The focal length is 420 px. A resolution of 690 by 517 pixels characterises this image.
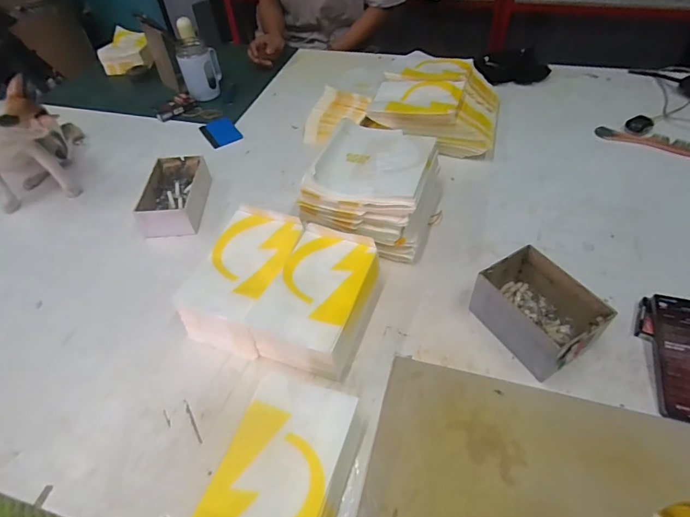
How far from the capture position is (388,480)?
1.522 feet

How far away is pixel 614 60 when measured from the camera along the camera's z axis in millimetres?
1665

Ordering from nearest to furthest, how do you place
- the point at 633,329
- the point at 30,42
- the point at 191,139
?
the point at 633,329 → the point at 191,139 → the point at 30,42

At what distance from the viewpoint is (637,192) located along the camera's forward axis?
75.5 centimetres

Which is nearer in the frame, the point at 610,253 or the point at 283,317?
the point at 283,317

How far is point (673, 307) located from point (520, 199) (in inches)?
11.63

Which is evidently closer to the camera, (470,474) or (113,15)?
(470,474)

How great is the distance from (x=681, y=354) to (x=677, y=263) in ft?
0.56

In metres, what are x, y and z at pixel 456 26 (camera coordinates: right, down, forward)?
(0.454, -0.945, 1.701)

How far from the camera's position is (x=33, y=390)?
561mm

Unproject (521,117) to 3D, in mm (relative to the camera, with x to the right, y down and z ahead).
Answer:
(382, -306, 904)

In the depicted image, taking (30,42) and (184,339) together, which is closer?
(184,339)

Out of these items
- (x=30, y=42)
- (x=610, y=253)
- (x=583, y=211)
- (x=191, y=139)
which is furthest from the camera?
(x=30, y=42)

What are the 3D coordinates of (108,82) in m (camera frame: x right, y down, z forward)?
(-0.667, -0.497, 1.176)

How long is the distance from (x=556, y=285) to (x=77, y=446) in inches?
25.20

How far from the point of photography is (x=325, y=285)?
550mm

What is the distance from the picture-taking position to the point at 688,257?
2.092 ft

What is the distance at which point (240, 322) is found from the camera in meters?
0.52

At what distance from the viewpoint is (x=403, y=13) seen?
1743 millimetres

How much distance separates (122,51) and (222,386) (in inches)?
42.75

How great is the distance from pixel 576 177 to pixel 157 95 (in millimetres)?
1031

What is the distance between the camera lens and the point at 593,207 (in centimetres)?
73.8

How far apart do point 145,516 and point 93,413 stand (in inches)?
6.26
